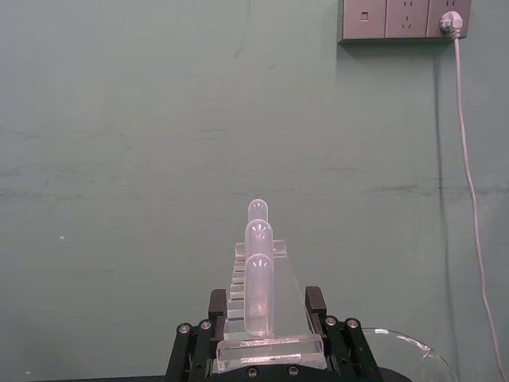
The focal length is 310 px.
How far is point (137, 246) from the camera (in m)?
0.732
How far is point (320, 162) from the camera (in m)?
0.697
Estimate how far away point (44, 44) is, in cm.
63.0
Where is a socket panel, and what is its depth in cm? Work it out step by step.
Position in the image: (403, 19)
Edge pixels: (338, 21), (468, 21)
Size in pixels = 468 - 338 = 130 px
True size ≈ 25.5 cm
Depth = focal length * true size / size in pixels = 310 * 25.5 / 130 = 60.8 cm
